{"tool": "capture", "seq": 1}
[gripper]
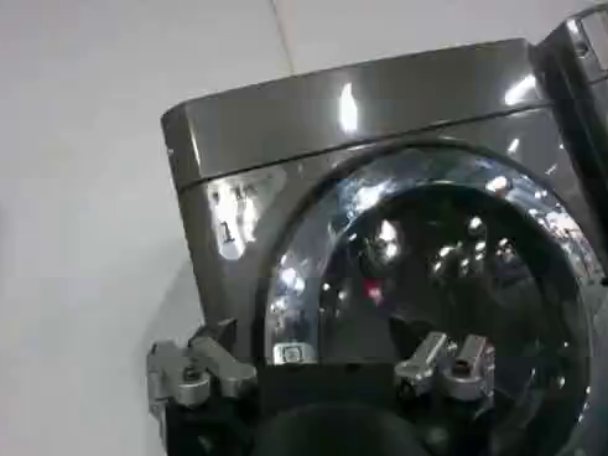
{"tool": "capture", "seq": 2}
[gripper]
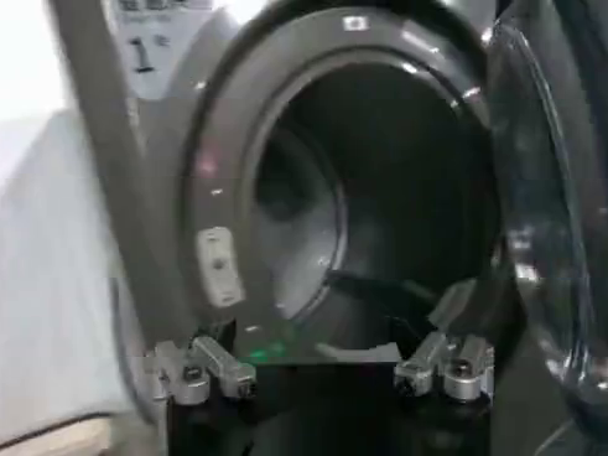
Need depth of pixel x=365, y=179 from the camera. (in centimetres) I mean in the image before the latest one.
Depth: 62.6 centimeters.
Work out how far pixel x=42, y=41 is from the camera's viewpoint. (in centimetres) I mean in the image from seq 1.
Its depth is about 137.5 centimeters.
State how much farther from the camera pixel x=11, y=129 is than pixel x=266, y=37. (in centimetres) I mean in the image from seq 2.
Roughly 44.0 centimeters farther from the camera.
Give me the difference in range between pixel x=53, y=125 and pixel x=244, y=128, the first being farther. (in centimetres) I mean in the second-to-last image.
Looks like 68.8 centimeters.
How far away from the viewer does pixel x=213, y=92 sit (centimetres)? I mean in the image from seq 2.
Around 43.2 centimeters.
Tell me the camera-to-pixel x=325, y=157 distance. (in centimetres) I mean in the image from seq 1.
Pixel x=325, y=157 sits about 63.5 centimeters away.
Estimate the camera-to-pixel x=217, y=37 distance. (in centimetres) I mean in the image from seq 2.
42.2 centimeters, roughly.
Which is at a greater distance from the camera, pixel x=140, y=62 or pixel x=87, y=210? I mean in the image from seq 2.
Pixel x=87, y=210 is farther.
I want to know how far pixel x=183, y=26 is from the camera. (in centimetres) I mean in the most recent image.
It's roughly 41.1 centimeters from the lens.
